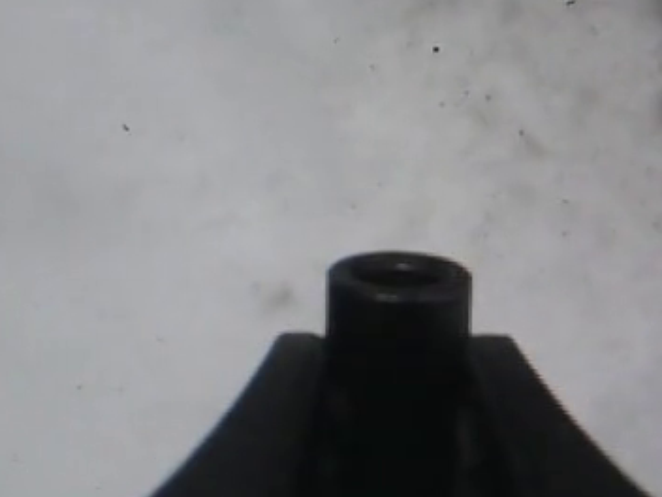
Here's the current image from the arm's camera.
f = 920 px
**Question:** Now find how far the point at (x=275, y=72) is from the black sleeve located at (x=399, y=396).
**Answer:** ~183 mm

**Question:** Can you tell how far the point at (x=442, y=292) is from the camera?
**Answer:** ~107 mm

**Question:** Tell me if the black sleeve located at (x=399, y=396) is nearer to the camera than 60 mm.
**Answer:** no

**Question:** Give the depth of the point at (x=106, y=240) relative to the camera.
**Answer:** ~254 mm

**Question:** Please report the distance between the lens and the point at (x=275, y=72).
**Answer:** ~275 mm

